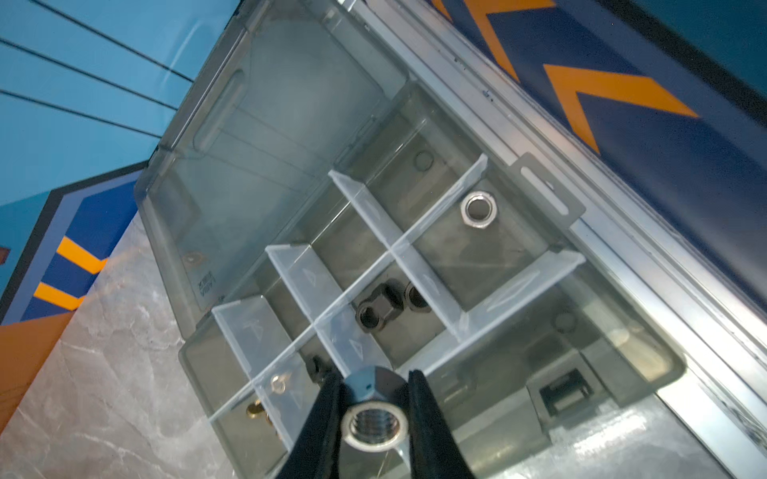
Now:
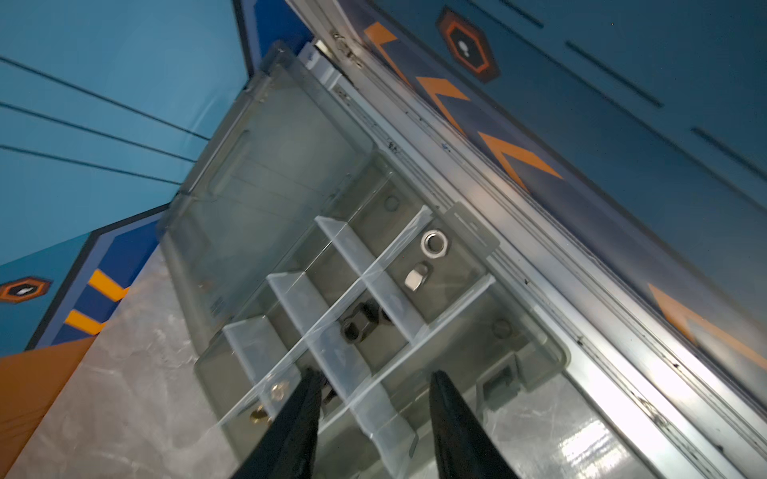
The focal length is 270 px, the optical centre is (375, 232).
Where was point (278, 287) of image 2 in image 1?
[279, 262]
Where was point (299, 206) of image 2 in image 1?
[304, 164]
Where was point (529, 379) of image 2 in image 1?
[616, 391]
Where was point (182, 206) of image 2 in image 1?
[163, 165]
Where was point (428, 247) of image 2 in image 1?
[469, 214]
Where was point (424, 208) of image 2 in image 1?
[481, 160]
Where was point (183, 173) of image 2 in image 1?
[163, 122]
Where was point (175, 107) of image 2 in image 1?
[146, 31]
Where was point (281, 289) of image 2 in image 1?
[283, 264]
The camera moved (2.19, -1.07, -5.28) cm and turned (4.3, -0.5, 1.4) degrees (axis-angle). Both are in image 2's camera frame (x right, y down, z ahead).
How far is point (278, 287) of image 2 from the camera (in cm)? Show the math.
In image 1: (279, 262)
Lens distortion: small
Without the rotation = (279, 262) rotated by (-4.3, 0.5, -1.4) degrees = (282, 285)
Parallax in x = 282 - 278 = 4 px, too small to triangulate
Depth ≈ 24.7 cm
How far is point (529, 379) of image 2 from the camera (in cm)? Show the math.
In image 1: (616, 391)
Lens distortion: small, but non-square pixels can throw off triangulation
Depth ≈ 17.8 cm
